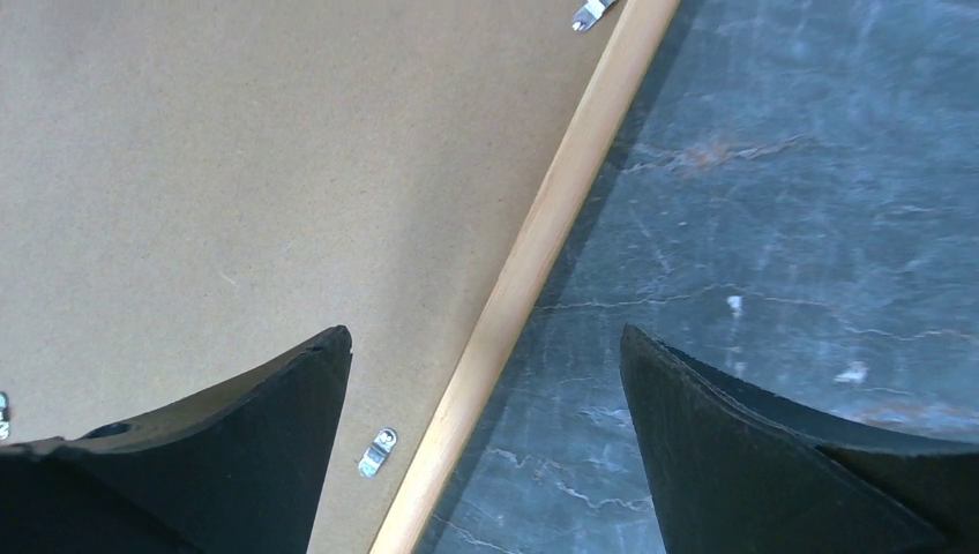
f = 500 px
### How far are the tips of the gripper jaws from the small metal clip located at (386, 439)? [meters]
0.086 meters

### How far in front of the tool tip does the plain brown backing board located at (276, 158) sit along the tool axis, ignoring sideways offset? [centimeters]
8.8 centimeters

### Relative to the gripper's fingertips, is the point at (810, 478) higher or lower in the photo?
lower

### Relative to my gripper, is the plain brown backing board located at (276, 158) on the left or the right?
left

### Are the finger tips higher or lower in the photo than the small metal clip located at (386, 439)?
higher

